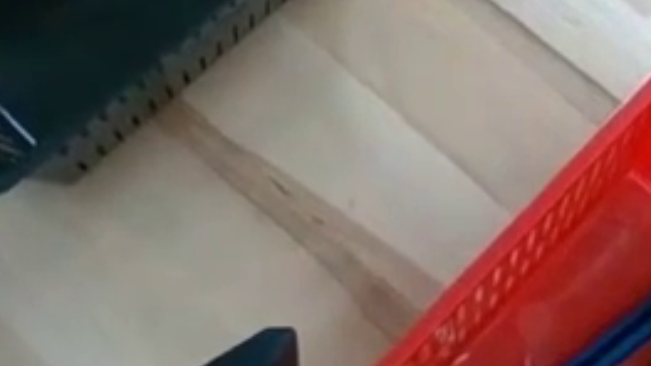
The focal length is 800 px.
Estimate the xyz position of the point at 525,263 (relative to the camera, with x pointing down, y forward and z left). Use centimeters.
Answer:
(2.3, 22.7, -5.8)

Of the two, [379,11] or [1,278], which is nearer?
[1,278]

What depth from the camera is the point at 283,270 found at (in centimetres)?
25.8

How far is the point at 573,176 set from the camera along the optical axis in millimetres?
204

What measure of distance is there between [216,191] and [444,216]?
0.240ft

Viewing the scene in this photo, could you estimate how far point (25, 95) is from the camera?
0.910ft

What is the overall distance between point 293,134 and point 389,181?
35 millimetres

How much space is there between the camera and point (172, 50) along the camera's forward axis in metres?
0.23

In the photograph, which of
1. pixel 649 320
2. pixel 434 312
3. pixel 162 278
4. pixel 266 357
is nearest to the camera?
pixel 266 357

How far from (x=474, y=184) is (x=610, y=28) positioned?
0.08 meters

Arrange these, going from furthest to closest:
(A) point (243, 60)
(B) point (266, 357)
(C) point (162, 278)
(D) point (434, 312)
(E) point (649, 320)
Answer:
(A) point (243, 60) → (C) point (162, 278) → (E) point (649, 320) → (D) point (434, 312) → (B) point (266, 357)

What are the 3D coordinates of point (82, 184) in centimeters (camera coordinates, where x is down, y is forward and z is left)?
(0.1, 27.0, 7.6)

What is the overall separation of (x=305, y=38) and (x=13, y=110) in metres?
0.10

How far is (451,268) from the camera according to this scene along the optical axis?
0.837 feet

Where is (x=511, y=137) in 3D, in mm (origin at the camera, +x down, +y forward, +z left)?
(-15, 266, -62)

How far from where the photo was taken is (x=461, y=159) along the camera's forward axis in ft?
0.87

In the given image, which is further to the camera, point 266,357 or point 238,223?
point 238,223

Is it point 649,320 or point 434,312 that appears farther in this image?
point 649,320

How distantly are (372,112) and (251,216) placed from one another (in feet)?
0.17

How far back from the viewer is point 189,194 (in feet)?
0.88

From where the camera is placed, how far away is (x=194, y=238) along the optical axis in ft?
0.86

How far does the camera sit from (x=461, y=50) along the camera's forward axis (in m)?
0.28

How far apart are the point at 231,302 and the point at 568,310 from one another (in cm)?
10.5
